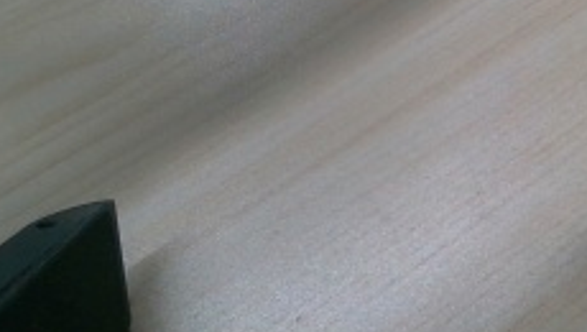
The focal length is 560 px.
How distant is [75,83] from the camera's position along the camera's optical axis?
0.449ft

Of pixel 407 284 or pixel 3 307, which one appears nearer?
pixel 3 307

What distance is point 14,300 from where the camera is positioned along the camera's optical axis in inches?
2.53

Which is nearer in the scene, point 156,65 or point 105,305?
point 105,305

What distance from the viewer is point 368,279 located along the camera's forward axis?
11.1 centimetres

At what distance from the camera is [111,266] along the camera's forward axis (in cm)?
8.7

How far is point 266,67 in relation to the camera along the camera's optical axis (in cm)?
13.6

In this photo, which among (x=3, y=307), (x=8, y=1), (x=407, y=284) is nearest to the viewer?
(x=3, y=307)

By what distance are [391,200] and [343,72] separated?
0.035 m

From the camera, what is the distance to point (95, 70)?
0.138m

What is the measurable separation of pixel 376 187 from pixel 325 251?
1.8cm

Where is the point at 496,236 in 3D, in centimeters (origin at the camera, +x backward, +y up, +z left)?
(-11.3, -1.5, -4.3)

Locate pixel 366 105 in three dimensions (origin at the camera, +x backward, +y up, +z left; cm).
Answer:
(-13.0, 1.4, -1.7)

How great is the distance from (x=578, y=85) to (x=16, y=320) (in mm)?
125

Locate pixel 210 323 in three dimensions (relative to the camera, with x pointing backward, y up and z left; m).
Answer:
(-0.109, -0.031, 0.016)

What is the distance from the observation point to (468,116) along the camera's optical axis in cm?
12.7

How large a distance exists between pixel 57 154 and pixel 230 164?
0.128 feet

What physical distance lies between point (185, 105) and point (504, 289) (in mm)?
82

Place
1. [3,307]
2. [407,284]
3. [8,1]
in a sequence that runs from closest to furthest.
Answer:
[3,307] < [407,284] < [8,1]

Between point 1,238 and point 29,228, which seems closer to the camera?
point 29,228

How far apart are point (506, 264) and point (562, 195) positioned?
0.070ft

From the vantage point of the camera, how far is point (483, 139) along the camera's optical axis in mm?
124

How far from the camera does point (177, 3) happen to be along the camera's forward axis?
0.147 meters
